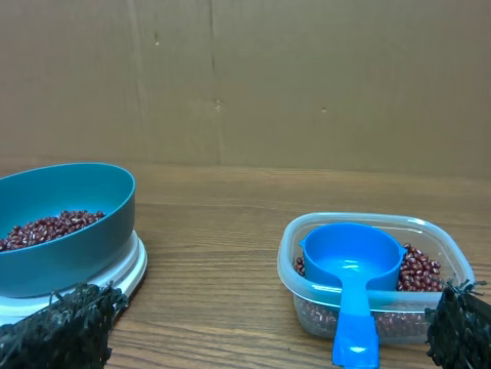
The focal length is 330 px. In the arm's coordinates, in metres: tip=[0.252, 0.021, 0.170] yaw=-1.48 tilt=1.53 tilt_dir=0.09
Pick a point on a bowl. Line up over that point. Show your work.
Bowl: pixel (38, 270)
Spot straight below the gripper: below the image
Gap right in the image ≈ -0.189 m
Gap up in the image ≈ 0.132 m
Image right, in the arm's axes = (cos(yaw), sin(yaw)) = (cos(-1.48), sin(-1.48)) = (0.091, -0.996)
Image up, in the arm's axes = (-sin(yaw), cos(yaw)) = (0.996, 0.091)
Move = gap right × image right + gap up × image up = -0.189 × (0.091, -0.996) + 0.132 × (0.996, 0.091) = (0.114, 0.200) m
Goal = tip + move = (0.252, 0.021) + (0.114, 0.200) = (0.366, 0.221) m
Distance to move = √(0.114² + 0.200²) = 0.230 m
Lined up already (within 0.02 m)? 0.230 ≥ 0.02, so no
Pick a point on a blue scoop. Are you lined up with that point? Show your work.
Blue scoop: pixel (354, 254)
Spot straight below the gripper: below the image
Gap right in the image ≈ 0.078 m
Gap up in the image ≈ 0.199 m
Image right, in the arm's axes = (cos(yaw), sin(yaw)) = (cos(-1.48), sin(-1.48)) = (0.091, -0.996)
Image up, in the arm's axes = (-sin(yaw), cos(yaw)) = (0.996, 0.091)
Move = gap right × image right + gap up × image up = 0.078 × (0.091, -0.996) + 0.199 × (0.996, 0.091) = (0.205, -0.060) m
Goal = tip + move = (0.252, 0.021) + (0.205, -0.060) = (0.457, -0.039) m
Distance to move = √(0.205² + (-0.060)²) = 0.214 m
Lined up (within 0.02 m)? 0.214 ≥ 0.02, so no
